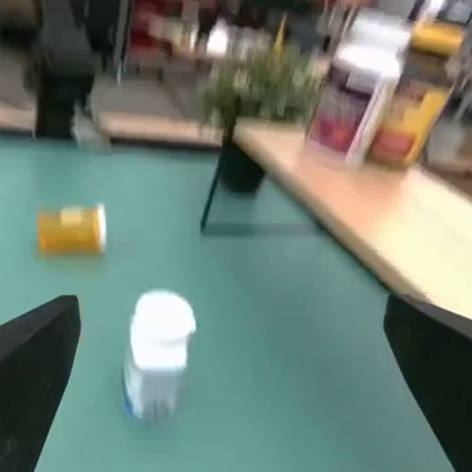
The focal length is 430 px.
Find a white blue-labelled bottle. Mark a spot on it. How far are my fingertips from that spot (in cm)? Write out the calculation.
Where the fingertips would meet: at (231, 309), depth ≈ 10.9 cm
White blue-labelled bottle: at (159, 353), depth ≈ 27.8 cm
Ahead = object depth - fingertip depth = 27.8 - 10.9 = 16.9 cm
Right of the fingertips ≈ -3.1 cm
Down from the fingertips ≈ 5.7 cm
Distance = sqrt(ahead^2 + right^2 + down^2) = sqrt(16.9^2 + (-3.1)^2 + 5.7^2) = 18.1 cm
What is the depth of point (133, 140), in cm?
70.4
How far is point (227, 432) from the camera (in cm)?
31.9
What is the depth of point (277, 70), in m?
0.553
